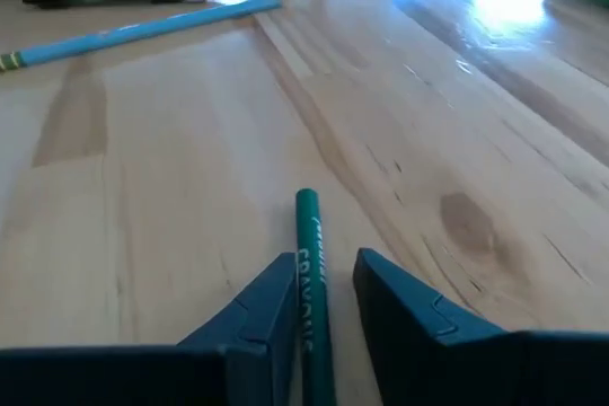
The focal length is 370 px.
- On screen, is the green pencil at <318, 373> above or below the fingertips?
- below
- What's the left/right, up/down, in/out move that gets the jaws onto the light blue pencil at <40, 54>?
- left 122 mm, up 61 mm, forward 79 mm
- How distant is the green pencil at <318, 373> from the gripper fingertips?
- about 36 mm
